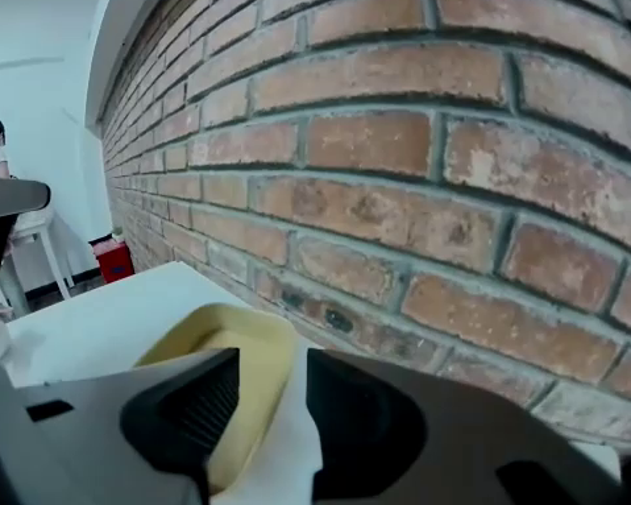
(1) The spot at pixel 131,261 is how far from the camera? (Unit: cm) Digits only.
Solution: 86.1
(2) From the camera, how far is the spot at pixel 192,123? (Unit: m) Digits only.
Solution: 0.246
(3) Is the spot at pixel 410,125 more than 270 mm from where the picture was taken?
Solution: no
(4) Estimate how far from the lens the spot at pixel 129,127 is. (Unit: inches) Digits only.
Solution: 16.8
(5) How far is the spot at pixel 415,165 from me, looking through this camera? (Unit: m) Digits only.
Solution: 0.137
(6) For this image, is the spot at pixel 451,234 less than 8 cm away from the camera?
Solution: no
